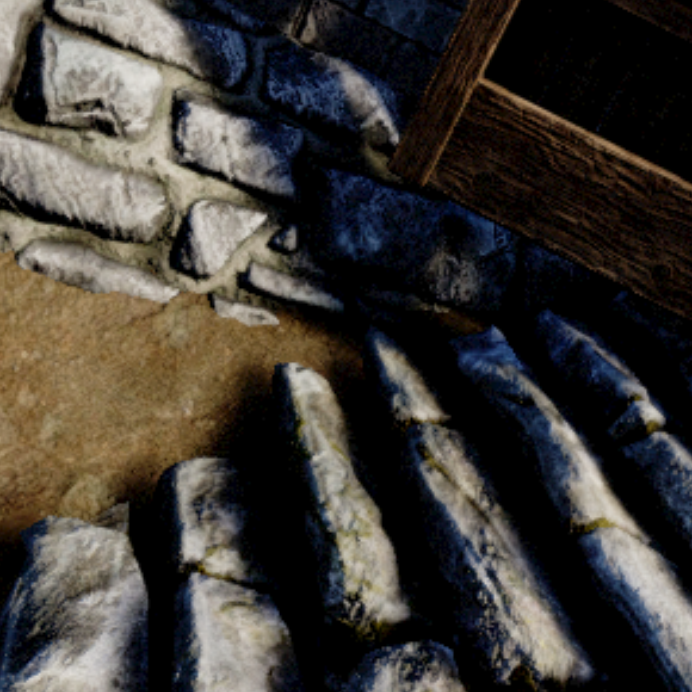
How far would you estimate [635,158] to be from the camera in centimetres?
210

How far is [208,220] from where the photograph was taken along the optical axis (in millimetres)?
2299

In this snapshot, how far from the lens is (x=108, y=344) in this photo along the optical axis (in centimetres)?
221

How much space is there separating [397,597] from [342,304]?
100 centimetres

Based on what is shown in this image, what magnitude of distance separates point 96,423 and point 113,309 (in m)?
0.35

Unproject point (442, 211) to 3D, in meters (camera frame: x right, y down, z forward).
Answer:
(0.34, -0.48, 2.61)

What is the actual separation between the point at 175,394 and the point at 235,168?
694 mm

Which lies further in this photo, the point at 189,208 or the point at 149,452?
the point at 189,208

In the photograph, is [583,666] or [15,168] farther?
[15,168]

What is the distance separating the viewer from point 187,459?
215 centimetres

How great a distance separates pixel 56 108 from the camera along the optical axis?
205 cm

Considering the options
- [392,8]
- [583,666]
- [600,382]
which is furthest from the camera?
[392,8]

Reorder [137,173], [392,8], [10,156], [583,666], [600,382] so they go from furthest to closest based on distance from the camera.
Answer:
[392,8]
[600,382]
[137,173]
[10,156]
[583,666]

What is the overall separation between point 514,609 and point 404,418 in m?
0.68

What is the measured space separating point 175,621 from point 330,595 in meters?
0.32

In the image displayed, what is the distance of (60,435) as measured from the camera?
2.02m

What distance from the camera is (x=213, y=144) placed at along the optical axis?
7.42ft

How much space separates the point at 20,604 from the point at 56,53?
53.2 inches

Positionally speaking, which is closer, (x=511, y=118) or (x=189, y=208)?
(x=511, y=118)

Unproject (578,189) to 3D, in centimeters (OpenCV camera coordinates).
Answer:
(68, -46, 215)

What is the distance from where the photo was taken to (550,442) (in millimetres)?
2159

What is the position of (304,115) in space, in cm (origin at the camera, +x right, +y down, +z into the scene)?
(-14, -77, 246)

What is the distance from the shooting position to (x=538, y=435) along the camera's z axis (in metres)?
2.19
